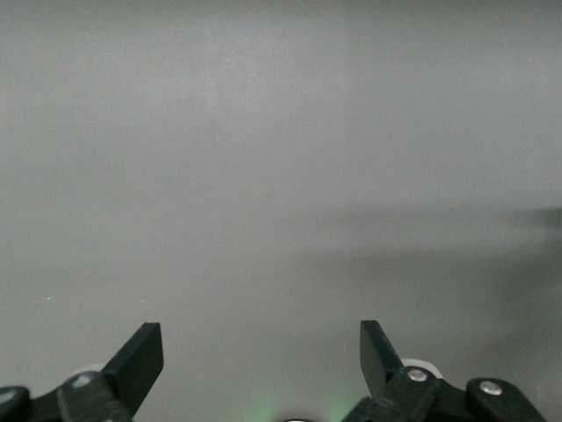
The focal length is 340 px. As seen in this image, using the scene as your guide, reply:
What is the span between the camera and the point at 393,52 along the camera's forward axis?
1.661ft

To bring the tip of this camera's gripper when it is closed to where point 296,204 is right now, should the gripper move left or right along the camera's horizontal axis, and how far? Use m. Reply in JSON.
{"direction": "right", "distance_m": 0.031}

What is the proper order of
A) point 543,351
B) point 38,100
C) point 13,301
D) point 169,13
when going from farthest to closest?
point 13,301, point 543,351, point 38,100, point 169,13

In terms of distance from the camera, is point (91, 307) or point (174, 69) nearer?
point (174, 69)

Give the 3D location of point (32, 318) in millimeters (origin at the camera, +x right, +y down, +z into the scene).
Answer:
(-492, 204, 661)

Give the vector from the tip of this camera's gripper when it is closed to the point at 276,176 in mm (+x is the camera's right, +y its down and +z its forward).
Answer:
(-2, -126, 399)

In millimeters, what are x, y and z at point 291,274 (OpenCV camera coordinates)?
(15, 106, 602)

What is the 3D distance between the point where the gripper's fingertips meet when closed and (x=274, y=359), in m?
0.53

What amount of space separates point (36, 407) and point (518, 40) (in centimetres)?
65.0

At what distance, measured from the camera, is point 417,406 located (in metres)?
0.09

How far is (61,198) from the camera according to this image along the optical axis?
598 millimetres

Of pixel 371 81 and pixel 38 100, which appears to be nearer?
pixel 371 81

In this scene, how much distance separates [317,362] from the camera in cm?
64.1

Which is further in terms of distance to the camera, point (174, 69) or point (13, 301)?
point (13, 301)

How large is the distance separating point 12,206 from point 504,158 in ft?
2.76

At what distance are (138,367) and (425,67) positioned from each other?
1.781ft

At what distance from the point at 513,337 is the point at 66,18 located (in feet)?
3.01

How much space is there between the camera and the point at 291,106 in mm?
535

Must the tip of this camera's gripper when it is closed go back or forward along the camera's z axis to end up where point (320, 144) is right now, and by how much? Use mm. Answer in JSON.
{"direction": "forward", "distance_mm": 382}

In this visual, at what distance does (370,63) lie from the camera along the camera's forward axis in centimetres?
51.2

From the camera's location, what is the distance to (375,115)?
529mm

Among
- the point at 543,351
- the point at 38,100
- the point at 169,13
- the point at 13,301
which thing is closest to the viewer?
the point at 169,13

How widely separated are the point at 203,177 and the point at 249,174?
7.9 cm

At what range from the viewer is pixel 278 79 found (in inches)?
20.74

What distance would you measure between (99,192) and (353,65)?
1.554 feet

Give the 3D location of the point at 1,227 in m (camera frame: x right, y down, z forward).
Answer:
(-0.518, 0.023, 0.619)

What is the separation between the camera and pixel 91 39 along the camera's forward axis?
53.2 centimetres
